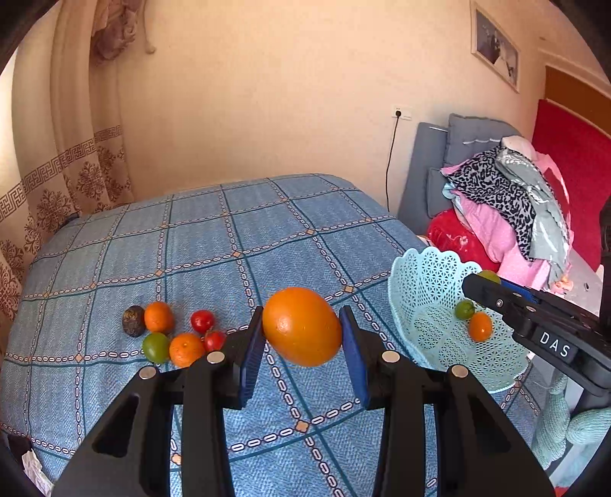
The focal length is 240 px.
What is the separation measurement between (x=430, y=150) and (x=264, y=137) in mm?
1071

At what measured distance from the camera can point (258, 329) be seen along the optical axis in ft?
0.334

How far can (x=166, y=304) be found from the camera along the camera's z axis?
0.785 feet

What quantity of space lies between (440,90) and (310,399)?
6.001 feet

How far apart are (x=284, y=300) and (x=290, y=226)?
31.3 cm

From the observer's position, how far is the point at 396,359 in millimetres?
75

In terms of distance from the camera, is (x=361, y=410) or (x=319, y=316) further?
(x=361, y=410)

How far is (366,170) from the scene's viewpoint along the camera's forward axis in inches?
53.98

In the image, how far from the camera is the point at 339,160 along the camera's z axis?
1277mm

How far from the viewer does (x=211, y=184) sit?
110.8 cm

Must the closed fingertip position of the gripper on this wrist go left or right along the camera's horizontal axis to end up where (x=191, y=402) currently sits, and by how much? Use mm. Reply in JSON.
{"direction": "left", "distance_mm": 33}

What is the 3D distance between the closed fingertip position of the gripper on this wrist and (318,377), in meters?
0.130

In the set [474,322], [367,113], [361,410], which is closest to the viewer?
[361,410]

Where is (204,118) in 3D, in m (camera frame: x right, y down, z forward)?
(-0.462, -0.625, 0.896)

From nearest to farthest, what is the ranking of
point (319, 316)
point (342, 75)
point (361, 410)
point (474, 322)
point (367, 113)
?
1. point (319, 316)
2. point (361, 410)
3. point (474, 322)
4. point (342, 75)
5. point (367, 113)

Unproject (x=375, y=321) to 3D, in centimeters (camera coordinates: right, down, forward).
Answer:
(8.8, 8.4, 27.1)

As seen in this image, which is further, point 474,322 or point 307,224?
point 307,224

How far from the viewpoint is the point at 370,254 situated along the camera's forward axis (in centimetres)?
36.7

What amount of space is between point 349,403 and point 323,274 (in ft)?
0.595

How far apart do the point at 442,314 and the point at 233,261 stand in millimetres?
311

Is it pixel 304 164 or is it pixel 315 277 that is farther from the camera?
pixel 304 164

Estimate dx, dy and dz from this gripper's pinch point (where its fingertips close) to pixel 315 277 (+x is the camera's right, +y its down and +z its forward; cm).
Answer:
(1.7, 0.0, 19.6)

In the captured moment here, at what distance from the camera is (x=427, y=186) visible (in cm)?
134.9

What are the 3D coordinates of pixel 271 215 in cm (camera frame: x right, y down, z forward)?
(-6.1, -7.2, 44.3)

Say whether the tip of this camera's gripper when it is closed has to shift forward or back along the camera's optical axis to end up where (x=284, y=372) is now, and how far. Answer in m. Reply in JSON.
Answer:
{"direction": "forward", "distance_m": 0.090}

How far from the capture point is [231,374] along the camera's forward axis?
7.3 cm

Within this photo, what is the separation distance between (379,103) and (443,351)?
4.429 feet
